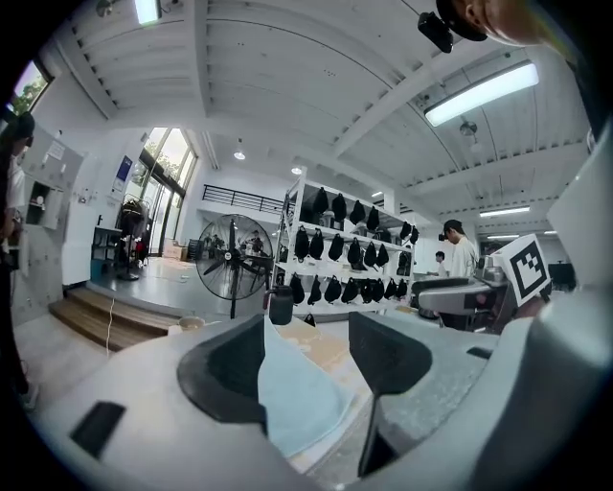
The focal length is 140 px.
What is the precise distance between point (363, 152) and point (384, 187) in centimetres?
84.3

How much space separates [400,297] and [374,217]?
1.227 meters

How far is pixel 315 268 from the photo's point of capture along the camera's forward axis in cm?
137.9

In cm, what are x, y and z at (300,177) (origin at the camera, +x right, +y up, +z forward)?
(-7.5, 62.9, 132.5)

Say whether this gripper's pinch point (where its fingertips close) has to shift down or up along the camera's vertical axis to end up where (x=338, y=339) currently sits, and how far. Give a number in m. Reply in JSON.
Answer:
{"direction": "down", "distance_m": 0.443}

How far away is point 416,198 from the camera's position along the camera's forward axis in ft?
9.737

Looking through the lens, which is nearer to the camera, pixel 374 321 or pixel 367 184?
pixel 374 321

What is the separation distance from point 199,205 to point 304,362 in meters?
7.595

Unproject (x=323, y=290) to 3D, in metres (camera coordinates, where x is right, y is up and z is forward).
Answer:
(0.153, -0.473, 1.413)

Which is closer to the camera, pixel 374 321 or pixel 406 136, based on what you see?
pixel 374 321

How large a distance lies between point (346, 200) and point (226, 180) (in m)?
6.898

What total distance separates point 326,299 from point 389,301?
1014 mm

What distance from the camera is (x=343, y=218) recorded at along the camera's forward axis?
142.2cm

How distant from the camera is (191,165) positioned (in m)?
4.719

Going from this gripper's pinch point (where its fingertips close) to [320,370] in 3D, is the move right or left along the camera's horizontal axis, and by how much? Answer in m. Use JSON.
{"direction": "right", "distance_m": 0.035}

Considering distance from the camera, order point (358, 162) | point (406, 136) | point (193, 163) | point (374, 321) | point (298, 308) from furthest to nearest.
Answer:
point (193, 163), point (358, 162), point (406, 136), point (298, 308), point (374, 321)

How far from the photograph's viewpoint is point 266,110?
1.491m

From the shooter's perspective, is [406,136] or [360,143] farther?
[360,143]

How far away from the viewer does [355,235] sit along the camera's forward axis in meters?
1.526

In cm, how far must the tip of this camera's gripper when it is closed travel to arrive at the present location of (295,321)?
83.8

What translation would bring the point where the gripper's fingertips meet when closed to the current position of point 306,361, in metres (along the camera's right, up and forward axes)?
(-0.012, -0.394, 0.350)

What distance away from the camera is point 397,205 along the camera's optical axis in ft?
8.584

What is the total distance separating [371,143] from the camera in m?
1.845

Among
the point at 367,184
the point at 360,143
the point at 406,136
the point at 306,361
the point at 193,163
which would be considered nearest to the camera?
the point at 306,361

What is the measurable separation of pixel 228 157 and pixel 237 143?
4.050ft

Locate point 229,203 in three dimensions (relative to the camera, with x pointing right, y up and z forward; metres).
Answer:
(-3.763, 1.887, 6.323)

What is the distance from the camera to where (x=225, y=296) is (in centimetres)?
121.0
